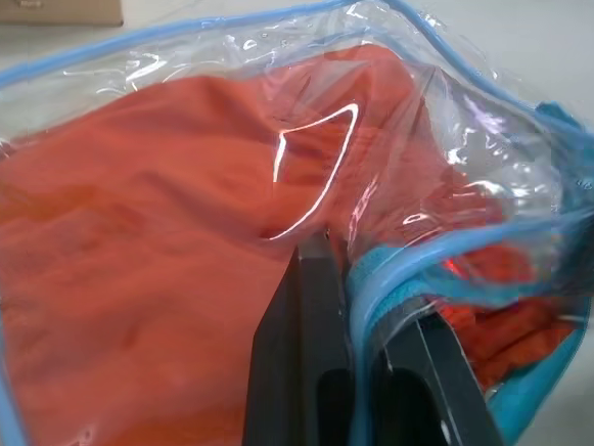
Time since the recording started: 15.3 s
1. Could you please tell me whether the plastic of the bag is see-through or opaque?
See-through
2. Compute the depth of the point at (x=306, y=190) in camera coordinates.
4.6 inches
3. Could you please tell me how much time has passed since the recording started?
15.3 s
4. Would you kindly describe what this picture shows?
A dark gripper is holding the blue edge of a clear plastic bag that has orange-red fabric inside, on a pale surface.
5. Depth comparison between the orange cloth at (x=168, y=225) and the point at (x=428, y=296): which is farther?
The orange cloth at (x=168, y=225)
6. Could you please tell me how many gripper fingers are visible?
Two
